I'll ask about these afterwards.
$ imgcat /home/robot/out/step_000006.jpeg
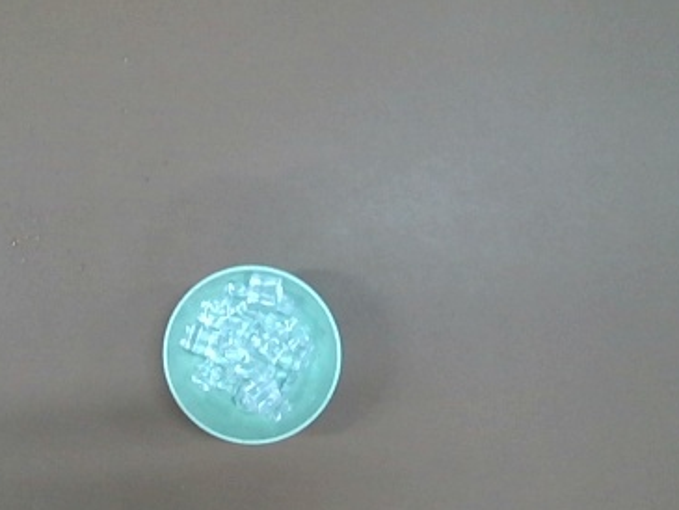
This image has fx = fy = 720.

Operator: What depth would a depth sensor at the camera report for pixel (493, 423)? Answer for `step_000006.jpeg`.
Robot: around 23.1 in
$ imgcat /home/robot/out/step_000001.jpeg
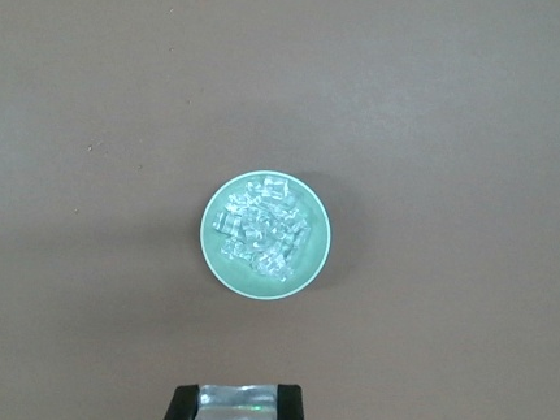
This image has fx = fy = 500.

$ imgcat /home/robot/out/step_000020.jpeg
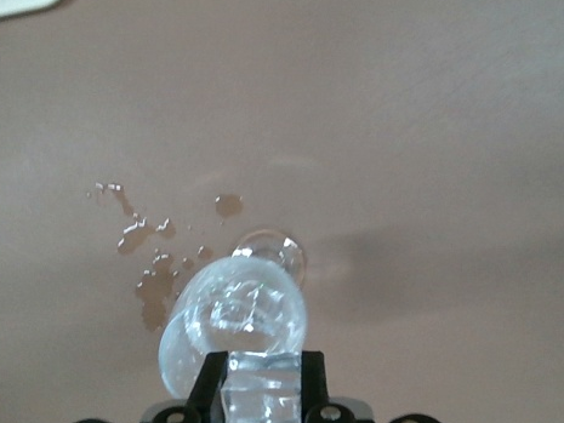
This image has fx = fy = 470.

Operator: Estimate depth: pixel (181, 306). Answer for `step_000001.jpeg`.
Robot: around 23.1 in
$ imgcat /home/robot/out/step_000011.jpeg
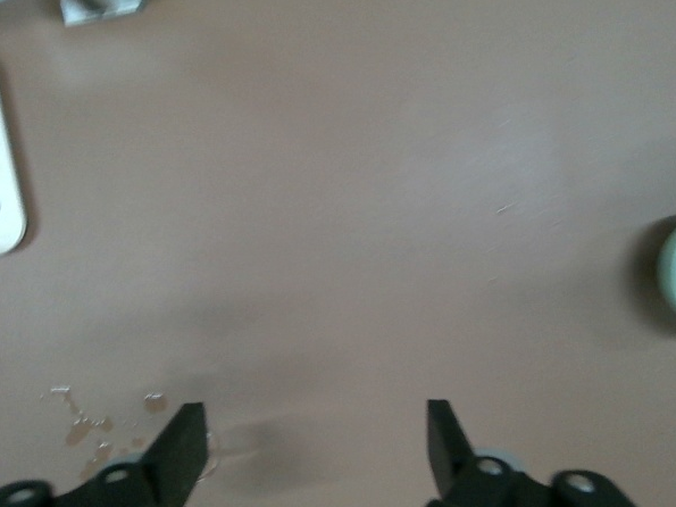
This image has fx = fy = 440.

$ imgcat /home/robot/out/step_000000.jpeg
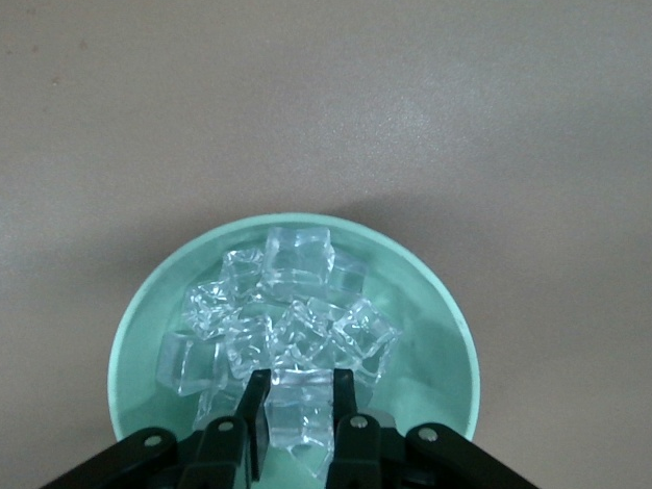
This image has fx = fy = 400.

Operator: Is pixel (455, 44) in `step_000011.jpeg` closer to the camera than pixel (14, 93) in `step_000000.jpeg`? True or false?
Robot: false
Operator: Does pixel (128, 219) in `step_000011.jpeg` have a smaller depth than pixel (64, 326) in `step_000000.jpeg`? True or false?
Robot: false
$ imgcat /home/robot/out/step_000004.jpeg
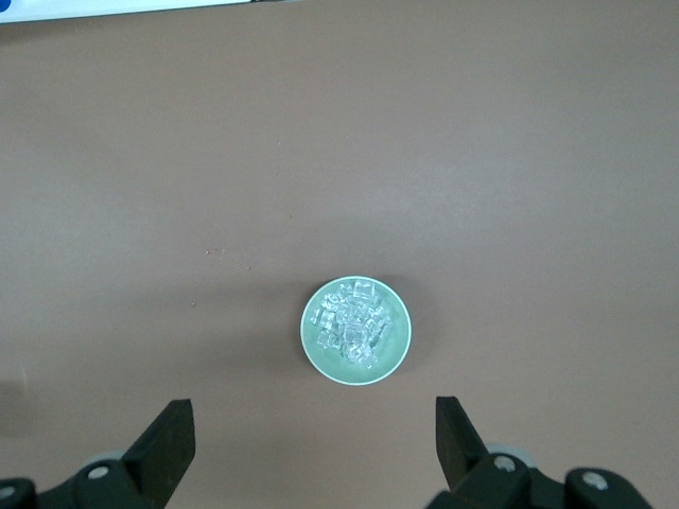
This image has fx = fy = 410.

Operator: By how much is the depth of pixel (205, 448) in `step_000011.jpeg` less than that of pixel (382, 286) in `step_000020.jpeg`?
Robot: 10.4 in
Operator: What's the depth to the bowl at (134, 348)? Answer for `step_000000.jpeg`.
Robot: around 5.9 in
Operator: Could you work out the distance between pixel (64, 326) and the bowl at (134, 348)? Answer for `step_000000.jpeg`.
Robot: around 2.9 in
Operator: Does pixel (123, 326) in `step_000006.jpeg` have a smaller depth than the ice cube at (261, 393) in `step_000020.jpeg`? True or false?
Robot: false
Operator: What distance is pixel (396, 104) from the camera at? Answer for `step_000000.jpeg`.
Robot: around 7.2 in
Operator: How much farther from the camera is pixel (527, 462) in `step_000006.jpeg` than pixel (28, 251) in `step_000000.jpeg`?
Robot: 15.6 in
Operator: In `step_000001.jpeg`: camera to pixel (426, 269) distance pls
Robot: around 22.3 in
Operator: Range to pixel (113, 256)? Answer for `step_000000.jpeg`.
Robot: around 7.6 in
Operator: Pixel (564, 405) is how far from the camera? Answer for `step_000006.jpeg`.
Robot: around 23.2 in
